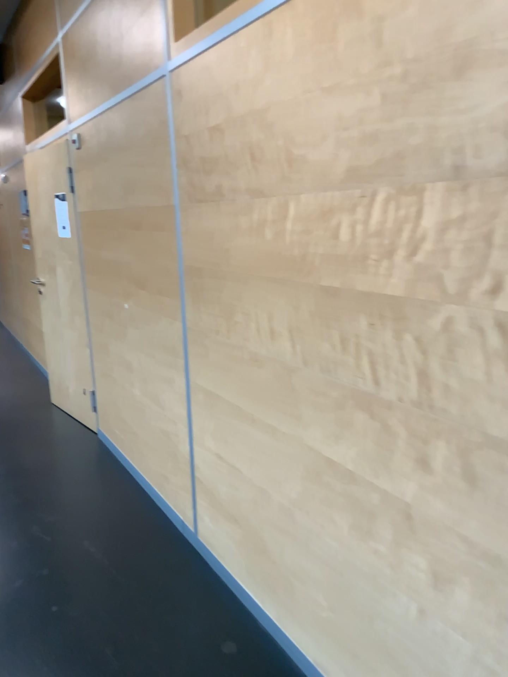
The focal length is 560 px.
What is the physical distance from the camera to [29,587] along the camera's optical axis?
7.64ft

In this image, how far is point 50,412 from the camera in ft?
14.6

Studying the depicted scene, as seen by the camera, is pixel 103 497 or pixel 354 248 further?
pixel 103 497

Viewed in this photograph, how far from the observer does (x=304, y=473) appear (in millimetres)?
1726

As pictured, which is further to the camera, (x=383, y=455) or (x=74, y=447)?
(x=74, y=447)

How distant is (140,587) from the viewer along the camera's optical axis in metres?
2.31

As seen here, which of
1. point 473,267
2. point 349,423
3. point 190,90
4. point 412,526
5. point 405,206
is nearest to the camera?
point 473,267

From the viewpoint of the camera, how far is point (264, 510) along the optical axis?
198cm

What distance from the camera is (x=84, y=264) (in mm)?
3625

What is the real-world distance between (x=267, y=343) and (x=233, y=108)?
0.77 m

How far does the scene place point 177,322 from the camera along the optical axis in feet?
8.00

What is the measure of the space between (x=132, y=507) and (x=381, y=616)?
1782 mm

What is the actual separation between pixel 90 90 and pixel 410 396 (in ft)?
8.85

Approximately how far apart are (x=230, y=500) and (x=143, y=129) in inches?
65.9

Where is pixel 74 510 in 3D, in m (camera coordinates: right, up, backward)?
(-0.94, -0.94, -2.93)

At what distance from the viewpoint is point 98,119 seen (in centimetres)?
304

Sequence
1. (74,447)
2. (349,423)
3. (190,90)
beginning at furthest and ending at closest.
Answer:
(74,447)
(190,90)
(349,423)

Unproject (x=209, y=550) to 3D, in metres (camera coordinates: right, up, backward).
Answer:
(-0.19, -0.97, -2.47)

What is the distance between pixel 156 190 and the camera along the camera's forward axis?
2484mm

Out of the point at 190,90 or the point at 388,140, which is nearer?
the point at 388,140

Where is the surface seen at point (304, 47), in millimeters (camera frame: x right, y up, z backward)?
(131, 724, -1425)

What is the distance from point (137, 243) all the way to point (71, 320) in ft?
5.04

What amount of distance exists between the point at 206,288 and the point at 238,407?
0.48 meters
